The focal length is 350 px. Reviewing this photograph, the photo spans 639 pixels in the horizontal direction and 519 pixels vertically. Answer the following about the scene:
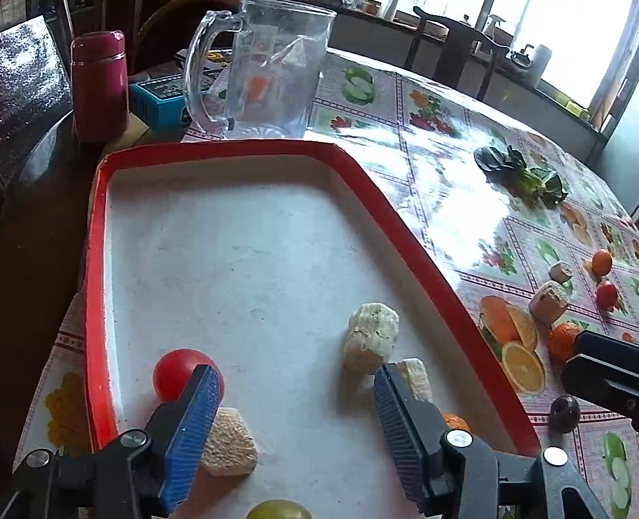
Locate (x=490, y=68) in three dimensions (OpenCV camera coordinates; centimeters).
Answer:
(78.7, -87.6, 125.7)

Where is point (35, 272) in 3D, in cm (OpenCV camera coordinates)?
(-21.7, 0.6, 20.0)

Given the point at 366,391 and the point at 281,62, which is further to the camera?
the point at 281,62

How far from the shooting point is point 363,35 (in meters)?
1.340

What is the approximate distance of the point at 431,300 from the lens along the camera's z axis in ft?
0.736

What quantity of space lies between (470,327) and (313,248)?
0.392 ft

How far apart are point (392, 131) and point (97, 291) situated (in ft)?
1.254

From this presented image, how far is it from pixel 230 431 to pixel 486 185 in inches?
16.45

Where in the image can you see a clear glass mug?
[268,76]

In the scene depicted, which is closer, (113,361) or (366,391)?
(113,361)

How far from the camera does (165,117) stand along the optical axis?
12.04 inches

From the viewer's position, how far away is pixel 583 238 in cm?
41.7

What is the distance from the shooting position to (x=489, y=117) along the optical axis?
0.520 meters

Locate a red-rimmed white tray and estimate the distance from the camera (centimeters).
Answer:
(257, 261), 22.3 centimeters

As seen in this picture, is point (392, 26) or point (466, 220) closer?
point (466, 220)

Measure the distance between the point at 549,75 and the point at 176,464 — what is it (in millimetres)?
2095

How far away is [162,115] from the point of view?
0.302 metres

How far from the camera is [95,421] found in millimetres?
103

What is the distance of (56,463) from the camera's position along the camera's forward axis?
5.5 cm
